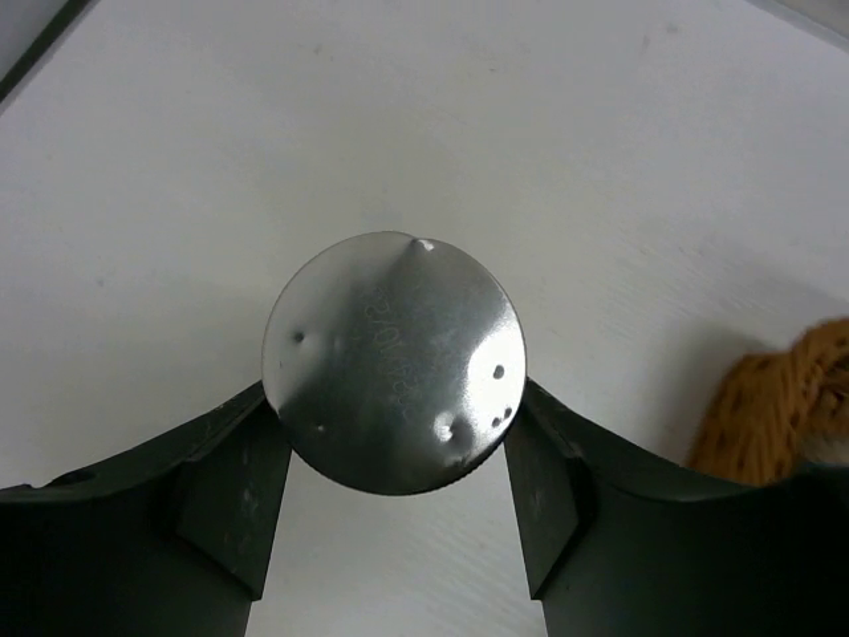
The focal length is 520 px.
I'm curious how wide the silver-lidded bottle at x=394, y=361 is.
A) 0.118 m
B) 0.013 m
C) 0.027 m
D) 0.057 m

D

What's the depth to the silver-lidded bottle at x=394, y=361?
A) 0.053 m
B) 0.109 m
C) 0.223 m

B

